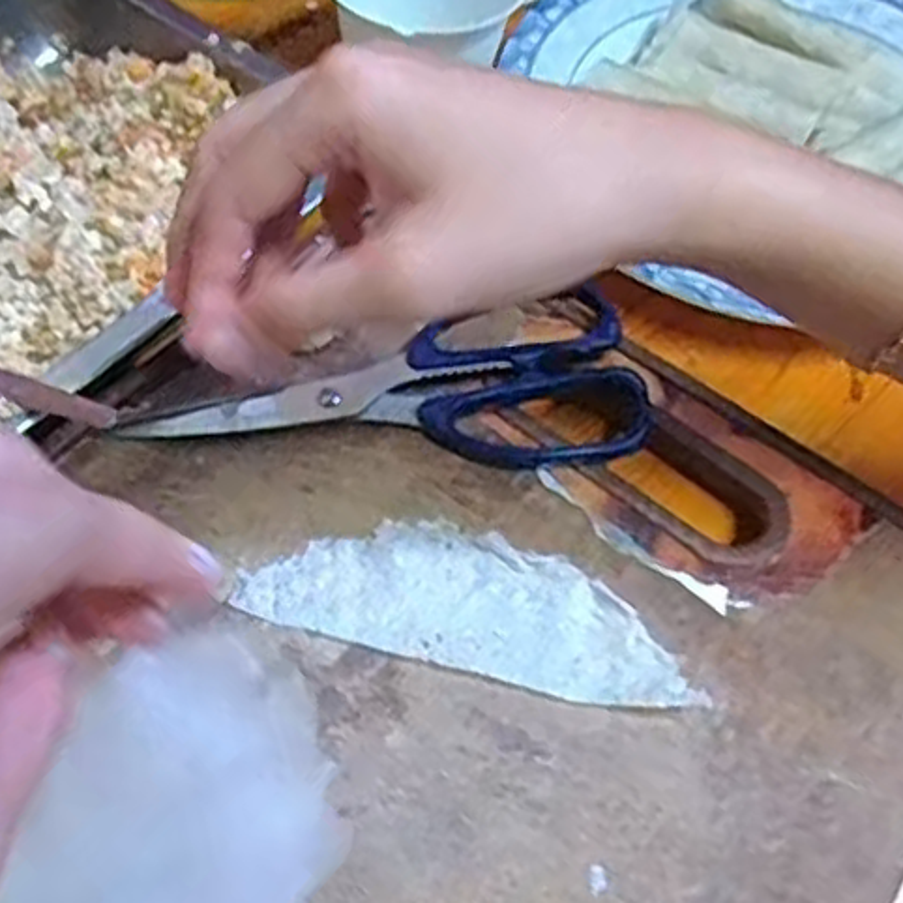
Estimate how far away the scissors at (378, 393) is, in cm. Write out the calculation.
Opposite edges: (119, 431), (611, 307)
Actual size across the view ≈ 17.8 cm
Apparent size = sqrt((611 - 119)^2 + (431 - 307)^2) = 507 px
Focal length ≈ 1100 px
Depth = focal length * actual size / apparent size = 1100 * 17.8 / 507 = 38.6 cm
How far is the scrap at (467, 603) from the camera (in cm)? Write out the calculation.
Opposite edges: (237, 575), (709, 698)
Actual size across the view ≈ 15.2 cm
Apparent size = sqrt((709 - 237)^2 + (698 - 575)^2) = 488 px
Depth = focal length * actual size / apparent size = 1100 * 15.2 / 488 = 34.3 cm
